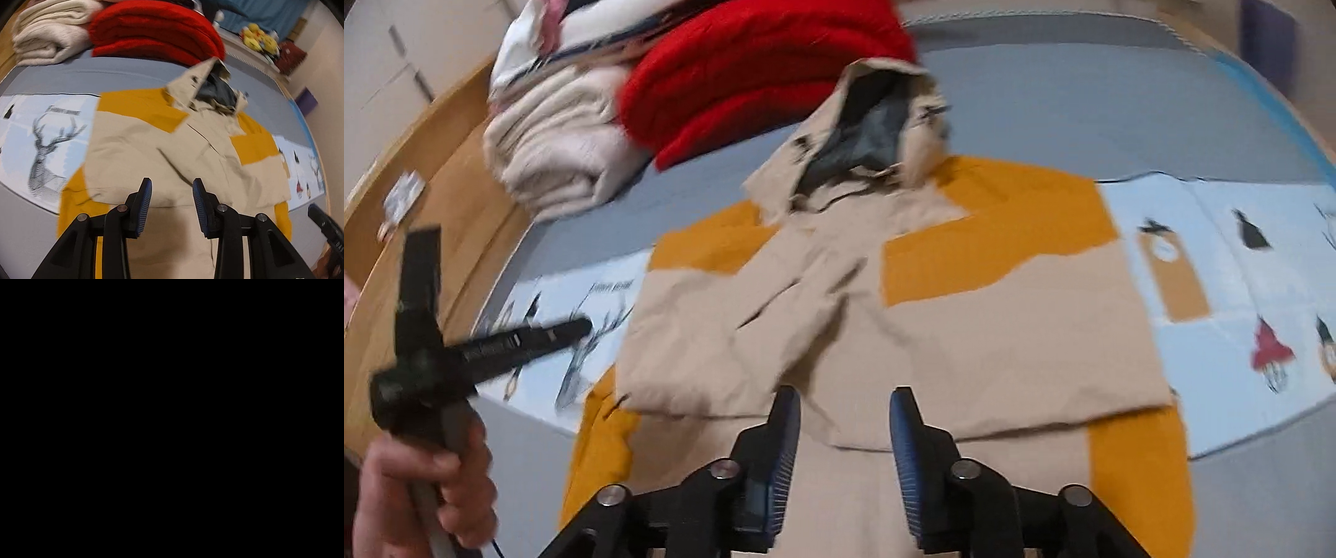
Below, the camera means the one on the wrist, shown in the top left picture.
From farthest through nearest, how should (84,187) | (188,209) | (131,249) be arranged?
(188,209) → (84,187) → (131,249)

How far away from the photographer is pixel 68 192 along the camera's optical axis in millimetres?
184

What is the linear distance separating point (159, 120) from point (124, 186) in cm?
16.1

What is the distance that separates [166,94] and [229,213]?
34.7 cm

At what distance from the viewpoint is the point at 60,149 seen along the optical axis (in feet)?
0.766

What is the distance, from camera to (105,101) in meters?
0.297

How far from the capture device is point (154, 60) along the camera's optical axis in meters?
0.502

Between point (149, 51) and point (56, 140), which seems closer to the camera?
point (56, 140)

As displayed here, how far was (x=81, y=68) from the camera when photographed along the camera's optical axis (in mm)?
385

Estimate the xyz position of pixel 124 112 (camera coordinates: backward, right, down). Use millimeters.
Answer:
(-287, -105, -62)

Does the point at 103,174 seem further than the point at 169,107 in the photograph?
No

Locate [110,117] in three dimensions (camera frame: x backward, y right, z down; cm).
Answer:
(-27.5, -13.3, -4.9)

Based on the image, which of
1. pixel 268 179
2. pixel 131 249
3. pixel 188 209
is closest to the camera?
pixel 131 249

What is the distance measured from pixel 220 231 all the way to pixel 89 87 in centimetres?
45.8

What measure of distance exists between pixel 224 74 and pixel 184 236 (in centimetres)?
57.7

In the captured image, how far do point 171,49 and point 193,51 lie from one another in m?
0.088

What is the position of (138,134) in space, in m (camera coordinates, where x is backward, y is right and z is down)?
(-0.281, -0.071, -0.011)

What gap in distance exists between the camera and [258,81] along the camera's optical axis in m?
0.739

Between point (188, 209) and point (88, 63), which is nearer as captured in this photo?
point (188, 209)

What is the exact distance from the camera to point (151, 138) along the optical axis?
290 mm

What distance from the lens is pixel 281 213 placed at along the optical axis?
0.886 feet

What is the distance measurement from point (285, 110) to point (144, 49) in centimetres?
91.0

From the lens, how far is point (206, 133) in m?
0.338
